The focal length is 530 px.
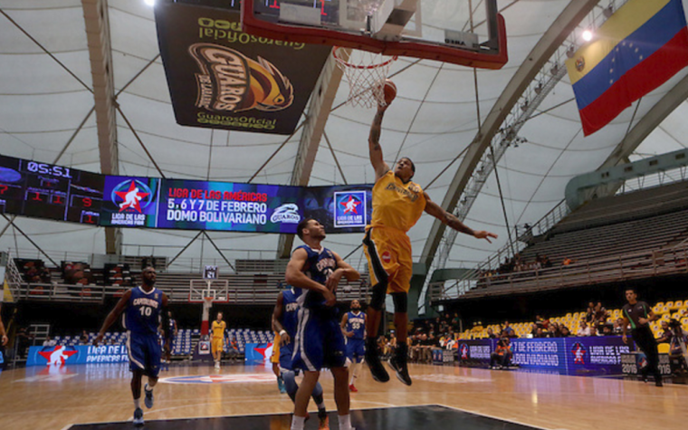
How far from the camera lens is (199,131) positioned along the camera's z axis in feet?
76.6

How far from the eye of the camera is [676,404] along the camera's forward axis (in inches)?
257

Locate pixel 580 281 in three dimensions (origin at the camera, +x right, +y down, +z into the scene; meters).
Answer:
(8.14, 2.30, 18.20)

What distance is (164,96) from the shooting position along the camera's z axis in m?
21.7

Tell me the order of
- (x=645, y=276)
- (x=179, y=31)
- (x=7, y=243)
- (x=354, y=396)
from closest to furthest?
(x=354, y=396) → (x=179, y=31) → (x=645, y=276) → (x=7, y=243)

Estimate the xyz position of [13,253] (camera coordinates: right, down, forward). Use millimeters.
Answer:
(-15385, 1810, 24625)

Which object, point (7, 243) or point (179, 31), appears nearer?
point (179, 31)

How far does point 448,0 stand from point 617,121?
72.7 ft

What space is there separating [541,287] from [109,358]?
1713 cm

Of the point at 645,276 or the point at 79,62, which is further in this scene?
the point at 79,62

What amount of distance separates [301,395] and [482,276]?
21864 mm

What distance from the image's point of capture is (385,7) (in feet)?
18.4

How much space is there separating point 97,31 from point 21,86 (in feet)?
19.4

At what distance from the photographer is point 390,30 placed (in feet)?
18.6

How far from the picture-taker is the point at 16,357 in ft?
69.3

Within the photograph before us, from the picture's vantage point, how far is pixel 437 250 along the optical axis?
29844mm

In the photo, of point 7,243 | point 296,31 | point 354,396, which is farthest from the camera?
point 7,243

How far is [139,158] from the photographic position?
83.0 feet

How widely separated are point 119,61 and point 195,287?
10.6 metres

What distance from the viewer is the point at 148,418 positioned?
5.82 meters

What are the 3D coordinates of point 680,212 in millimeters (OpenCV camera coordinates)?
(14060, -114, 22141)

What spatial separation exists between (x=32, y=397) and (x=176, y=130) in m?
16.6

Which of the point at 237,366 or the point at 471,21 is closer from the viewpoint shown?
the point at 471,21
